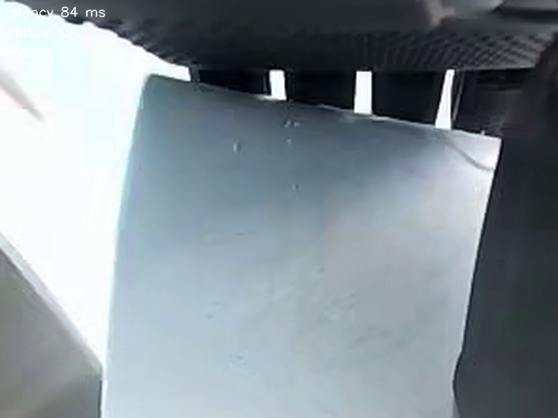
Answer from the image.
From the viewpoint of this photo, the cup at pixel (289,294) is 8.3 centimetres away.
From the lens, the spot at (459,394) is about 6.9 centimetres away.
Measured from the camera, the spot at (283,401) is 8.3 centimetres away.
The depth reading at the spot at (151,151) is 8.7 centimetres.
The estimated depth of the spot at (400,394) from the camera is 8.2 centimetres.
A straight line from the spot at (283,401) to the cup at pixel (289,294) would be 1.6 centimetres long.
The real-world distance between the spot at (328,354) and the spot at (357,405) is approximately 0.9 centimetres.
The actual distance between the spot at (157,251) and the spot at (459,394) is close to 4.6 centimetres.
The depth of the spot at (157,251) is 8.3 centimetres.
